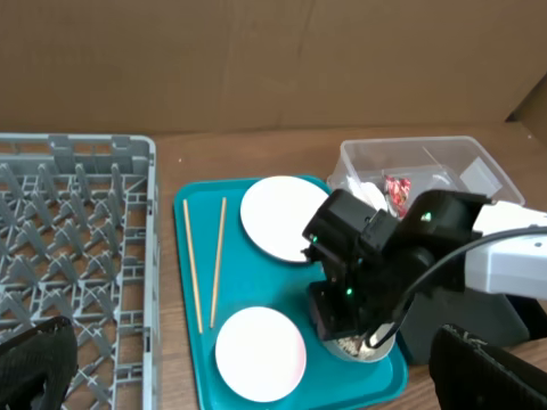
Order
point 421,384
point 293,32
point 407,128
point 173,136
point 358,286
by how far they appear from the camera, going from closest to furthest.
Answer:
point 358,286 < point 421,384 < point 293,32 < point 173,136 < point 407,128

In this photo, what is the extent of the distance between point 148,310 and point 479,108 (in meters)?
0.941

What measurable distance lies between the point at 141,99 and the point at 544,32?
86.0cm

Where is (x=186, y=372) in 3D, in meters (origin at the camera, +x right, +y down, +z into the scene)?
(-0.118, 0.227, 0.492)

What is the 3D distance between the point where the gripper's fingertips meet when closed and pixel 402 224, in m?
0.286

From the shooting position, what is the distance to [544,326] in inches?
24.29

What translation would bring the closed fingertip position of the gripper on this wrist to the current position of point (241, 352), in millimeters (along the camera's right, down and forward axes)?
(-39, 166, 403)

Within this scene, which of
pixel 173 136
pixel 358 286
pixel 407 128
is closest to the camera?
pixel 358 286

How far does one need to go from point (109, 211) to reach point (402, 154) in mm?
570

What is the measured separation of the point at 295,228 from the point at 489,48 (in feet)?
1.930

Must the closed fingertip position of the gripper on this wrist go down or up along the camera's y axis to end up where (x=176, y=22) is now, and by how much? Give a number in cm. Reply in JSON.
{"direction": "up", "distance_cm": 32.8}

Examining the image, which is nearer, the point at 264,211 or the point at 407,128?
the point at 264,211

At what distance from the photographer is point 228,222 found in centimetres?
65.3

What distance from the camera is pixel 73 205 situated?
543 millimetres

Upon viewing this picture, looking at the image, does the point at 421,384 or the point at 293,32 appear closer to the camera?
the point at 421,384

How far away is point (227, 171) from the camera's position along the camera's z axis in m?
0.733

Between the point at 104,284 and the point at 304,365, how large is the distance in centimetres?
30.6

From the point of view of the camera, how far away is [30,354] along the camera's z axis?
74 millimetres

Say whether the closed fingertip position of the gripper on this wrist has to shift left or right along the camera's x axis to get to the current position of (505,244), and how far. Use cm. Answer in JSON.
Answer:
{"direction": "right", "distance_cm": 18.5}

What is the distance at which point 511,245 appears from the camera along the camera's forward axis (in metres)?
0.291

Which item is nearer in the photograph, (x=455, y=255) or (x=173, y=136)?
(x=455, y=255)

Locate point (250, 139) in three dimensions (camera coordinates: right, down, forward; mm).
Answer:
(-52, -142, 806)

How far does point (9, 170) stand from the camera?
1.783 ft

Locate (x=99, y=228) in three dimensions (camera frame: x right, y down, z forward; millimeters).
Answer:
(-268, 36, 556)

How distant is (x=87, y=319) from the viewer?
0.494 m

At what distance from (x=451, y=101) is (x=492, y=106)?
0.146m

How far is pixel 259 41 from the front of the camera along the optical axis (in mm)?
655
